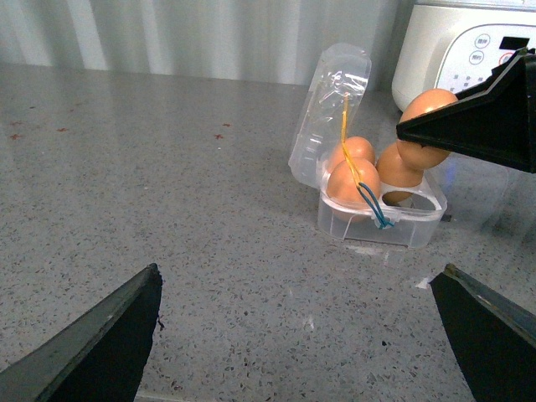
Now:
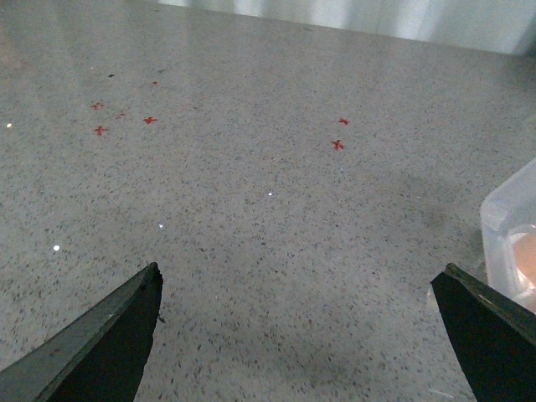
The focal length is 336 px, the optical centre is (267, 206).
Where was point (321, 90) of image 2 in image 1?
[212, 110]
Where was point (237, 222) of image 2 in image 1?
[126, 178]
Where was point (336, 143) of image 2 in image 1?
[217, 136]
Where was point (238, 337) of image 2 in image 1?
[114, 235]
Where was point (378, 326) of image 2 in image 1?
[229, 222]
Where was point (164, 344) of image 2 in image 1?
[50, 244]
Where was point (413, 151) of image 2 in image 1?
[278, 137]
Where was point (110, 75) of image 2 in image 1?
[30, 107]
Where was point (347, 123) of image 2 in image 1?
[229, 126]
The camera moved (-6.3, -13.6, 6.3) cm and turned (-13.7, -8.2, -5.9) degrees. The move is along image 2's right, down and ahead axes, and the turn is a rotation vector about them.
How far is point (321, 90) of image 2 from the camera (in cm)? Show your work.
In image 1: (212, 110)
Lens distortion: small
With the camera's turn undone = (212, 110) rotated by (13.7, 8.2, 5.9) degrees = (273, 13)
Parallax in y = 13 - 90 = -77 px
Pixels from centre = 13 - 206 = -193 px
Depth = (focal length * move down - pixels from centre * move ahead) / parallax = (336 * (-13.6) - (-193) * 6.3) / (-77) = (-4569.6 - (-1215.9)) / (-77) = -3353.7 / (-77) = 43.6 cm
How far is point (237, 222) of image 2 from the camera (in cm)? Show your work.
In image 1: (126, 178)
Lens distortion: small
With the camera's turn undone = (126, 178) rotated by (13.7, 8.2, 5.9) degrees = (182, 85)
Parallax in y = 85 - 222 = -137 px
Pixels from centre = 85 - 206 = -121 px
Depth = (focal length * move down - pixels from centre * move ahead) / parallax = (336 * (-13.6) - (-121) * 6.3) / (-137) = (-4569.6 - (-762.3)) / (-137) = -3807.3 / (-137) = 27.8 cm
